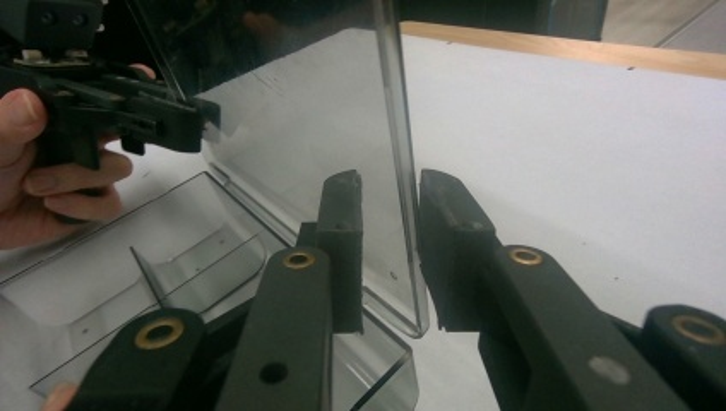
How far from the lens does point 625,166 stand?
0.758 feet

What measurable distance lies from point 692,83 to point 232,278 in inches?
14.44

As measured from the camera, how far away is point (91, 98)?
0.19 meters

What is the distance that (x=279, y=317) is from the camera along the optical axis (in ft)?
0.18

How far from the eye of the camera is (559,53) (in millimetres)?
411

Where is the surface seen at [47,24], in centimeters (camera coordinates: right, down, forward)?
(-17.7, -10.1, 20.8)

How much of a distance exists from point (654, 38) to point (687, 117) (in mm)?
2054

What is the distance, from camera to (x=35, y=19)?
20.2 centimetres

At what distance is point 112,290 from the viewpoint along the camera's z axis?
22.2cm

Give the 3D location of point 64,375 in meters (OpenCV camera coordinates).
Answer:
(-0.134, 0.077, 0.166)

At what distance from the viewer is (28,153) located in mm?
218

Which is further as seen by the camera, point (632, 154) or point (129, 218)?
point (632, 154)

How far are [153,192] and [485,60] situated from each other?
349 millimetres

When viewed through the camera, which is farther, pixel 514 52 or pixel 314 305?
pixel 514 52

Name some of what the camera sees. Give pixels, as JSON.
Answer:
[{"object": "lid", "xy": [298, 129]}]

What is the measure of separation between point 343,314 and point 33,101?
19.9 centimetres

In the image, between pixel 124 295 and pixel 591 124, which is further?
pixel 591 124

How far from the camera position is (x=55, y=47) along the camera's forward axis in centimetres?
21.7
